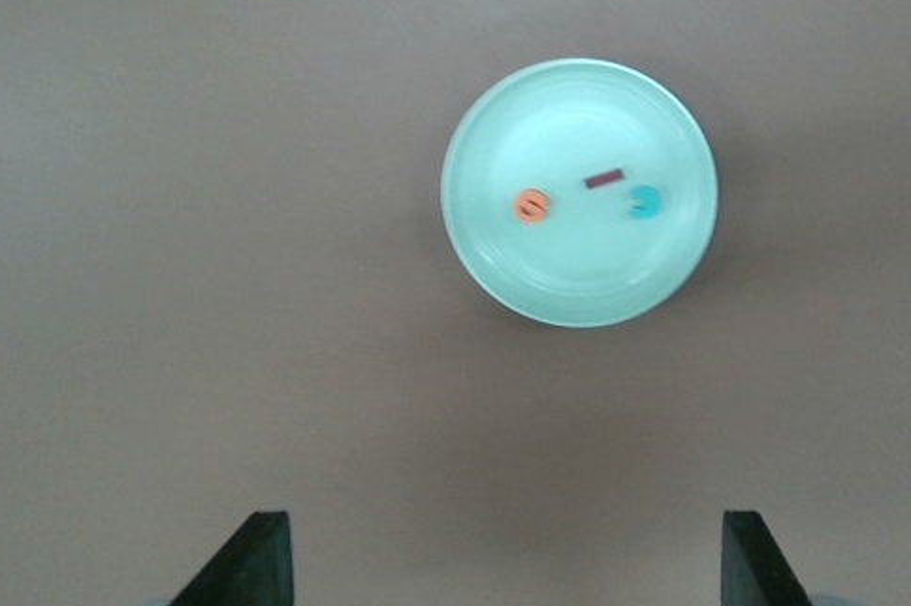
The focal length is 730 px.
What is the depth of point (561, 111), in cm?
53.2
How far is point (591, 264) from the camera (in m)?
0.563
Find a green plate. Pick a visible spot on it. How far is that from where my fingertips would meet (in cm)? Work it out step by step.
Where the fingertips would meet: at (509, 526), depth: about 16.4 cm
Green plate: at (580, 130), depth: about 53.5 cm
Forward = object depth - fingertip depth = 53.5 - 16.4 = 37.1 cm
Right of the fingertips: about 2.9 cm
Down from the fingertips: about -15.0 cm
Total distance = sqrt(forward^2 + right^2 + down^2) = sqrt(37.1^2 + 2.9^2 + (-15.0)^2) = 40.1 cm
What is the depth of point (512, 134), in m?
0.538
